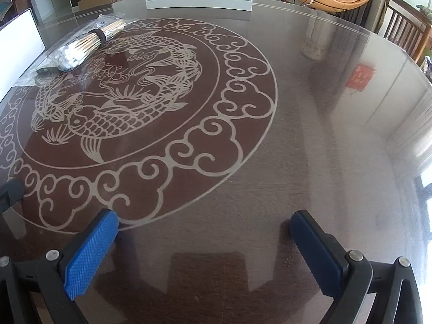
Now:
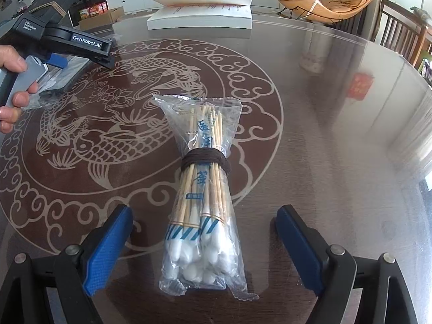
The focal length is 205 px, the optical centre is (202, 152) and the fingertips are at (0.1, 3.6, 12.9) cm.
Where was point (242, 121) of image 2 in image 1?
[236, 99]
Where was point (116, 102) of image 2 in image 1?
[111, 78]
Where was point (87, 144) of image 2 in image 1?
[81, 120]
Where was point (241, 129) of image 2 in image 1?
[234, 106]
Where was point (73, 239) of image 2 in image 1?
[64, 213]
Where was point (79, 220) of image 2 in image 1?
[70, 194]
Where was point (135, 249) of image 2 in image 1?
[124, 222]
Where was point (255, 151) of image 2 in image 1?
[247, 128]
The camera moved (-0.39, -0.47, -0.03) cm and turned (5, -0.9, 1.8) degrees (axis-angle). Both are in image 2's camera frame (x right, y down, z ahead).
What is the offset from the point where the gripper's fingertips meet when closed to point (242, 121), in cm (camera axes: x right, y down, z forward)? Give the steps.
Match in image 1: (236, 99)
Lens distortion: small
Without the rotation = (236, 99) rotated by (-5, 0.9, -1.8) degrees = (237, 117)
Disparity in x = 237 - 242 = -5 px, too small to triangulate
Depth ≈ 17.2 cm
Right of the camera = (x - centre x) × depth / focal length = (242 - 202) × 17.2 / 205 = 3.4 cm
Down from the camera = (y - centre y) × depth / focal length = (121 - 152) × 17.2 / 205 = -2.6 cm
Offset = (right, down, depth) - fingertips = (3.4, -2.6, 17.2) - (0.1, 3.6, 12.9) = (3.3, -6.2, 4.3) cm
Would the fingertips close on that exact spot? no
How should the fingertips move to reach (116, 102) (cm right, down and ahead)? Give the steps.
Match in image 1: (111, 78)
Lens distortion: too large to triangulate
Depth ≈ 20.2 cm
Right of the camera ≈ -9.3 cm
Down from the camera ≈ -5.4 cm
Offset = (right, down, depth) - fingertips = (-9.3, -5.4, 20.2) - (0.1, 3.6, 12.9) = (-9.4, -9.0, 7.3) cm
Would the fingertips close on that exact spot? no
